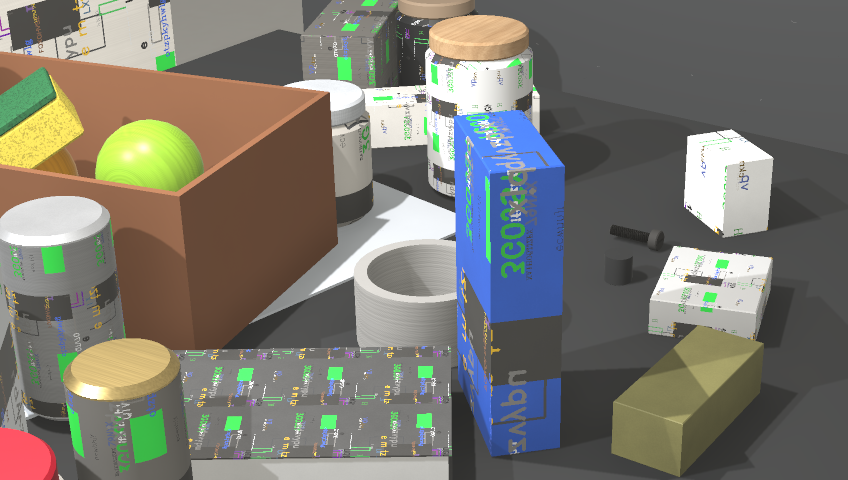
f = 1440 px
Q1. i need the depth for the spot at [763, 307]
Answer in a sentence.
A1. Along the camera's viewing axis, the spot at [763, 307] is 962 millimetres out.

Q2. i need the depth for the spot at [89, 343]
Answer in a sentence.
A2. Along the camera's viewing axis, the spot at [89, 343] is 845 millimetres out.

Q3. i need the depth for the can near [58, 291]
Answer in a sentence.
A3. Along the camera's viewing axis, the can near [58, 291] is 824 millimetres out.

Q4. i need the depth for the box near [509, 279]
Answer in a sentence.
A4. Along the camera's viewing axis, the box near [509, 279] is 776 millimetres out.

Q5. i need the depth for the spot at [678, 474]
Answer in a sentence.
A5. Along the camera's viewing axis, the spot at [678, 474] is 799 millimetres out.

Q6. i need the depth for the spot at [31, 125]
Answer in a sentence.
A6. Along the camera's viewing axis, the spot at [31, 125] is 993 millimetres out.

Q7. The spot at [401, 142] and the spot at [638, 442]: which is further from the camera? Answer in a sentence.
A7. Seen from the camera, of the spot at [401, 142] and the spot at [638, 442] the further one is the spot at [401, 142].

